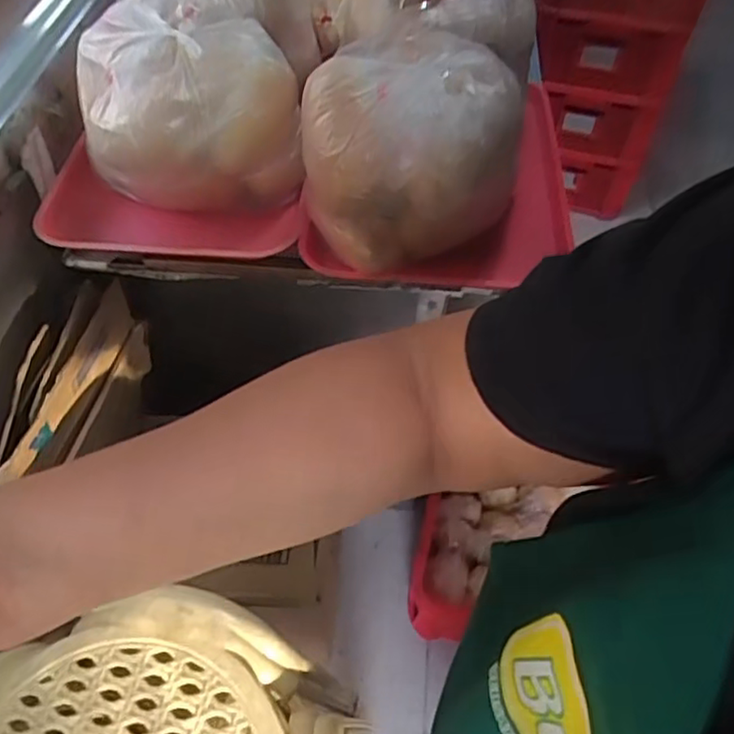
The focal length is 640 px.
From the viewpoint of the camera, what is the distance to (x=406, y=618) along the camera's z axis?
3.834 ft

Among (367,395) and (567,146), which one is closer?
(367,395)

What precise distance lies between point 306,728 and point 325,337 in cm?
58.4

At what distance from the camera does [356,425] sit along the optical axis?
28.5 cm

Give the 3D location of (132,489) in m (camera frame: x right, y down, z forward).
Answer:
(-0.095, 0.049, 0.262)

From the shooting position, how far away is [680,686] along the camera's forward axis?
17.6 cm

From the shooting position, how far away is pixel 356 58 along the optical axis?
0.614 m

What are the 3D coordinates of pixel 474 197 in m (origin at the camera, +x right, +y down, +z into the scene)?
(0.106, -0.169, 0.634)

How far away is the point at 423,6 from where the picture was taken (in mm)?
692

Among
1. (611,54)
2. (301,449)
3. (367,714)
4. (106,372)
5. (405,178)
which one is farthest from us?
(611,54)

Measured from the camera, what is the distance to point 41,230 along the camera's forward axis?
0.698 meters

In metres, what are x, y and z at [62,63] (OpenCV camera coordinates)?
(-0.364, -0.363, 0.758)

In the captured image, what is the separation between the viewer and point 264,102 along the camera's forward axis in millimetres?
668

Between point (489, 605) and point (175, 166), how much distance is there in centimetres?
54.1

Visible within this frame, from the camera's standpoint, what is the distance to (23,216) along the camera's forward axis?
2.336 feet

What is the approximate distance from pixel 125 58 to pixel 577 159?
4.464 ft

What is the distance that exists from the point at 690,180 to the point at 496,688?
2519mm

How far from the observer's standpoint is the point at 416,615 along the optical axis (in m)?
1.138

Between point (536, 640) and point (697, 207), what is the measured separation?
17.1 cm

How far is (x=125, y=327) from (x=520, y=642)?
2.201 feet

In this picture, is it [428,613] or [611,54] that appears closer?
[428,613]

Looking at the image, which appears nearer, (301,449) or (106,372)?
(301,449)

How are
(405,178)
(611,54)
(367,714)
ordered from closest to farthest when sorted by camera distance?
(405,178) → (367,714) → (611,54)
